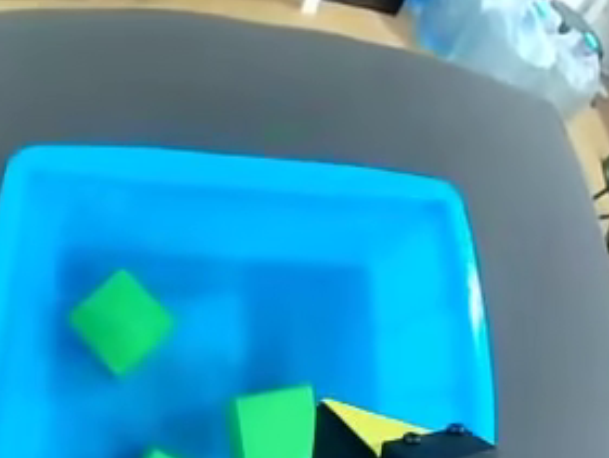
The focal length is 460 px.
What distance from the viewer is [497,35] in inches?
45.95

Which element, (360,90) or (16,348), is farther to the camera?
(360,90)

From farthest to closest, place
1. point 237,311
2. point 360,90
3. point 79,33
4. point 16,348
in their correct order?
point 360,90
point 79,33
point 237,311
point 16,348

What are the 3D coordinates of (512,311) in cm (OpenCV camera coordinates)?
(13.2, 4.7, 26.0)

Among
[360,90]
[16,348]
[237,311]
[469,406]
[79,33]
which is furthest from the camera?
[360,90]

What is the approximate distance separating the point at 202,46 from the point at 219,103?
1.85 inches

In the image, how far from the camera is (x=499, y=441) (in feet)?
0.730

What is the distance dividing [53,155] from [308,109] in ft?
0.555

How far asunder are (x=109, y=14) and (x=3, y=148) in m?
0.120

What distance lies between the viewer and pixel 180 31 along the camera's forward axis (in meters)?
0.267

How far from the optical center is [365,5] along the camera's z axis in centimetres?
149.1

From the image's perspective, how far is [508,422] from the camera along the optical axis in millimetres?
229

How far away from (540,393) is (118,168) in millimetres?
265

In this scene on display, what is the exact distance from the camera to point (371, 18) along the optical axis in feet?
4.893

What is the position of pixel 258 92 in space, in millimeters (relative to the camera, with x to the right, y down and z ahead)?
(-24, -81, 264)

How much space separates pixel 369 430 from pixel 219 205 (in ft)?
0.314

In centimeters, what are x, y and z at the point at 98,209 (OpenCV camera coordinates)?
(-7.3, -0.8, 15.3)

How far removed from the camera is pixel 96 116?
22.3 centimetres

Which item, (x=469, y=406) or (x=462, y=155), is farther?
(x=462, y=155)

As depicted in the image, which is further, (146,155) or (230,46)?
(230,46)

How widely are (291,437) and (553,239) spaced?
0.816 feet

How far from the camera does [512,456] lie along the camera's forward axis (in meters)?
0.222

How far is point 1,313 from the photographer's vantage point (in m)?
0.108
